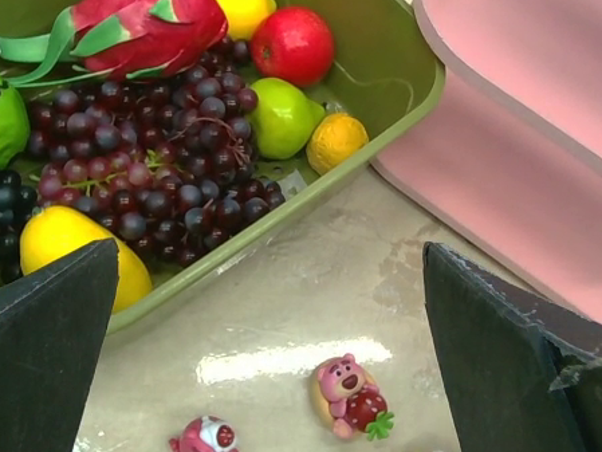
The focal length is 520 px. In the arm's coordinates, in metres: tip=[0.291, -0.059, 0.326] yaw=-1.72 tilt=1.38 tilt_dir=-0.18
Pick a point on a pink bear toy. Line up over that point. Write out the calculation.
Pink bear toy: at (205, 447)
Where the gripper would land: (204, 394)
Gap right in the picture ≈ 0.001 m
Gap up in the picture ≈ -0.039 m
Picture right, in the arm's axes = (cos(yaw), sin(yaw)) = (cos(-1.72), sin(-1.72)) = (-0.149, -0.989)
Picture up, in the arm's axes = (-sin(yaw), cos(yaw)) = (0.989, -0.149)
Move = gap right × picture right + gap up × picture up = 0.001 × (-0.149, -0.989) + (-0.039) × (0.989, -0.149) = (-0.039, 0.005) m
Goal = tip + move = (0.291, -0.059) + (-0.039, 0.005) = (0.252, -0.054) m
Length of the move = √((-0.039)² + 0.005²) = 0.039 m
Lined up already (within 0.02 m)? 0.039 ≥ 0.02, so no
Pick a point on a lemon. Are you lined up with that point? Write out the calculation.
Lemon: at (244, 4)
Where the gripper would land: (204, 394)
Gap right in the picture ≈ 0.004 m
Gap up in the picture ≈ 0.335 m
Picture right, in the arm's axes = (cos(yaw), sin(yaw)) = (cos(-1.72), sin(-1.72)) = (-0.149, -0.989)
Picture up, in the arm's axes = (-sin(yaw), cos(yaw)) = (0.989, -0.149)
Move = gap right × picture right + gap up × picture up = 0.004 × (-0.149, -0.989) + 0.335 × (0.989, -0.149) = (0.331, -0.054) m
Goal = tip + move = (0.291, -0.059) + (0.331, -0.054) = (0.622, -0.113) m
Length of the move = √(0.331² + (-0.054)²) = 0.335 m
Lined up (within 0.02 m)? 0.335 ≥ 0.02, so no
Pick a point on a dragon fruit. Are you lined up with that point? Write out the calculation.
Dragon fruit: at (146, 22)
Where the gripper would land: (204, 394)
Gap right in the picture ≈ -0.072 m
Gap up in the picture ≈ 0.240 m
Picture right, in the arm's axes = (cos(yaw), sin(yaw)) = (cos(-1.72), sin(-1.72)) = (-0.149, -0.989)
Picture up, in the arm's axes = (-sin(yaw), cos(yaw)) = (0.989, -0.149)
Move = gap right × picture right + gap up × picture up = -0.072 × (-0.149, -0.989) + 0.240 × (0.989, -0.149) = (0.248, 0.035) m
Goal = tip + move = (0.291, -0.059) + (0.248, 0.035) = (0.539, -0.024) m
Length of the move = √(0.248² + 0.035²) = 0.250 m
Lined up (within 0.02 m)? 0.250 ≥ 0.02, so no
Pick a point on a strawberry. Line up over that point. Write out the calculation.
Strawberry: at (366, 413)
Where the gripper would land: (204, 394)
Gap right in the picture ≈ 0.117 m
Gap up in the picture ≈ -0.017 m
Picture right, in the arm's axes = (cos(yaw), sin(yaw)) = (cos(-1.72), sin(-1.72)) = (-0.149, -0.989)
Picture up, in the arm's axes = (-sin(yaw), cos(yaw)) = (0.989, -0.149)
Move = gap right × picture right + gap up × picture up = 0.117 × (-0.149, -0.989) + (-0.017) × (0.989, -0.149) = (-0.034, -0.113) m
Goal = tip + move = (0.291, -0.059) + (-0.034, -0.113) = (0.257, -0.172) m
Length of the move = √((-0.034)² + (-0.113)²) = 0.118 m
Lined up already (within 0.02 m)? 0.118 ≥ 0.02, so no
